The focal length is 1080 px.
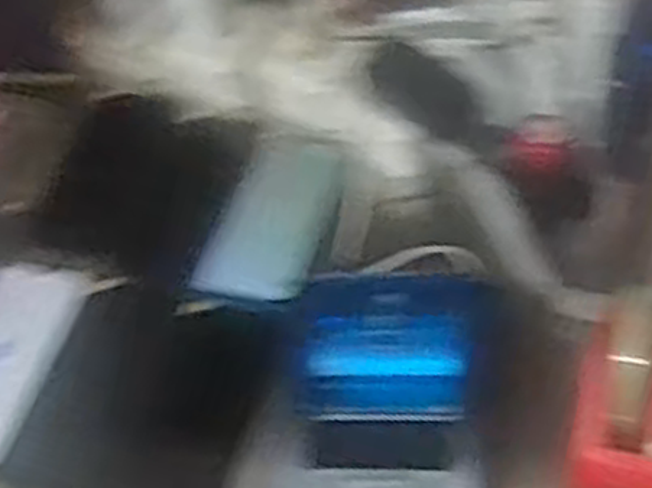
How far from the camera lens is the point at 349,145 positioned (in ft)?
2.831

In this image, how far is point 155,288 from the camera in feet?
2.789

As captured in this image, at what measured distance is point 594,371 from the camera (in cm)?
63.2

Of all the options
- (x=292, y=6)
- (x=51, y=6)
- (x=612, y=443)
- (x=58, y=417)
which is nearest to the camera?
(x=612, y=443)

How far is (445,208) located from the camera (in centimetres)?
84.3

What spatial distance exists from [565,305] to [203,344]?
11.28 inches

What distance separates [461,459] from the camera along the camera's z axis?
2.046ft

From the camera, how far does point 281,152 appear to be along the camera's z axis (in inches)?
33.81

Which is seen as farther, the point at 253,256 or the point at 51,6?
the point at 51,6

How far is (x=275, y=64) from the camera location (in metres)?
0.903

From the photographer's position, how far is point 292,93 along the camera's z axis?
0.907m

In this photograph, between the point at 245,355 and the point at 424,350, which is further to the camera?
the point at 245,355

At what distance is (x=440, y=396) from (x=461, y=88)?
1.021 ft

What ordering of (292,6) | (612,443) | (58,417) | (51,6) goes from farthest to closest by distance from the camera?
(51,6) → (292,6) → (58,417) → (612,443)

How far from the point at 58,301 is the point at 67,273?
3.0cm

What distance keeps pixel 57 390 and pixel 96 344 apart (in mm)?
44

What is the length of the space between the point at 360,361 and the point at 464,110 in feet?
0.932

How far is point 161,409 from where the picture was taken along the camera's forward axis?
0.833 m

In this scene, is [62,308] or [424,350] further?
[62,308]

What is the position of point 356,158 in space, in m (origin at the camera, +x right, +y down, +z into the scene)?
(0.024, -0.067, 0.843)

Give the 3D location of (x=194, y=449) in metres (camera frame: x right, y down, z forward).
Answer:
(-0.097, 0.154, 0.836)

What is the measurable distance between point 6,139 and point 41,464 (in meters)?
0.293

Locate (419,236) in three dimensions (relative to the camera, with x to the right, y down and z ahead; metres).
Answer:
(0.074, -0.006, 0.844)
